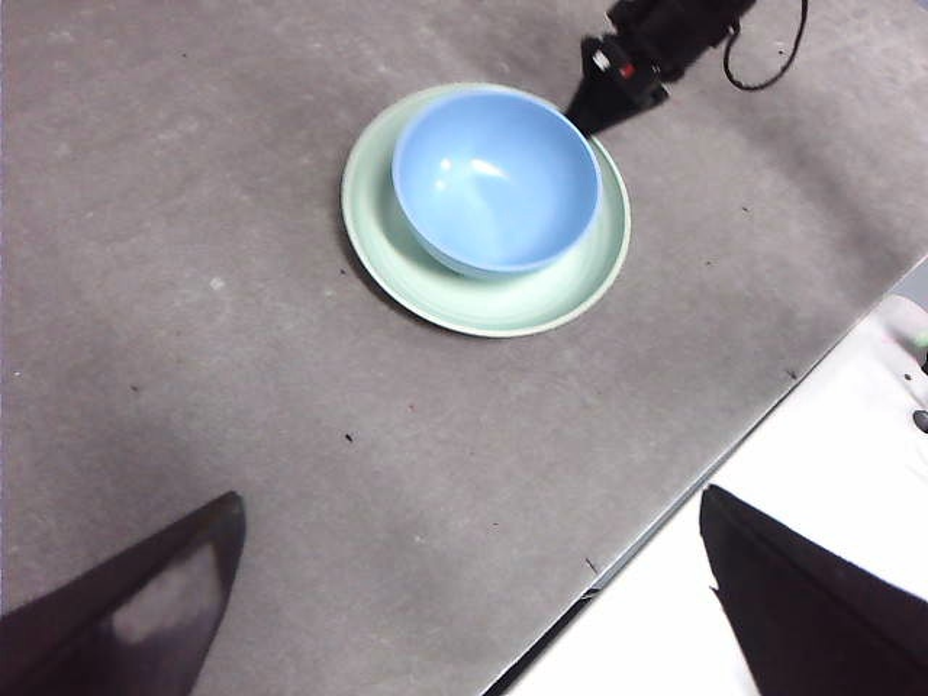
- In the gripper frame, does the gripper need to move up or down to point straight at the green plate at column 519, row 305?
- down
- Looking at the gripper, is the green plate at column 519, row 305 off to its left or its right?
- right
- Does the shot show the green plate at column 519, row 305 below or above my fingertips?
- above
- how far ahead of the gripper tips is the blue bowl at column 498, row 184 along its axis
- 0.410 m
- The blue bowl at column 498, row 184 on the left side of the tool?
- no
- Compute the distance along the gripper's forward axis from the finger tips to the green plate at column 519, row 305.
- 0.330 m
